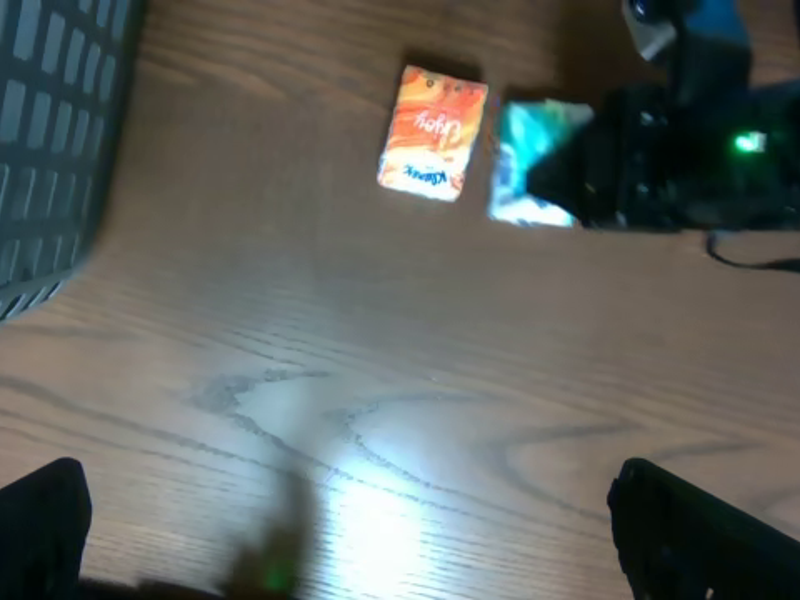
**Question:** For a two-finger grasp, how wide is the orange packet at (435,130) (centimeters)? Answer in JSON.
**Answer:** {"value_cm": 5.3}

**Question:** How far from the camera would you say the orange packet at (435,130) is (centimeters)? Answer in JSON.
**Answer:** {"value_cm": 33.6}

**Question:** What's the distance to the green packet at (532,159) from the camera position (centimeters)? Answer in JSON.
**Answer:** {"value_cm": 33.5}

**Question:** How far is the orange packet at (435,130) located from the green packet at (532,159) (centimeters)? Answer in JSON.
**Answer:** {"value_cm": 6.2}

